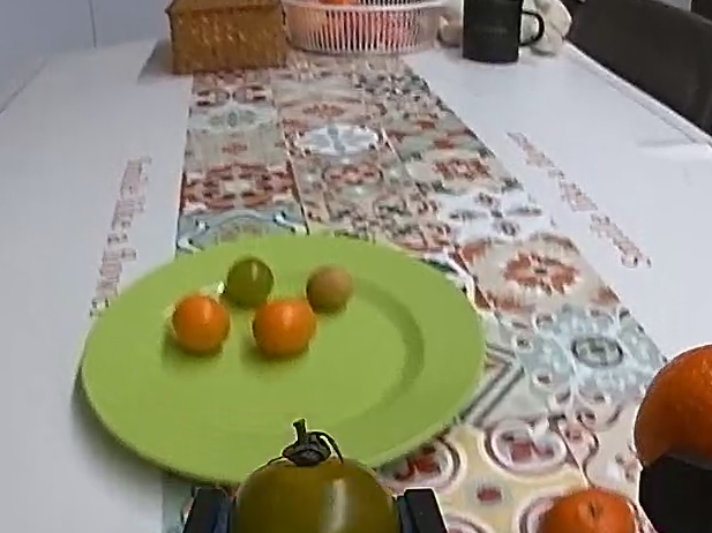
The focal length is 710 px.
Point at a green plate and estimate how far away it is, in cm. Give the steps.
Pixel: (388, 370)
Endpoints: (81, 380), (481, 331)
Apparent span = √((481 − 81)² + (380 − 331)²) = 403 px
True span ≈ 21.6 cm
Distance = focal length × true span / apparent span = 710 × 21.6 / 403 = 38.1 cm
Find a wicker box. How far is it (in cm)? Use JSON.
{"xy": [227, 27], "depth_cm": 87.8}
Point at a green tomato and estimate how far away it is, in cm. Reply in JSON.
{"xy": [247, 282], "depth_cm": 42.2}
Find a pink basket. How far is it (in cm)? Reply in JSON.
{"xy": [330, 16], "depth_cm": 93.3}
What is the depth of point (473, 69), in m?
0.898
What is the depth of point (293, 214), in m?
0.546
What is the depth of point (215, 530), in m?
0.108
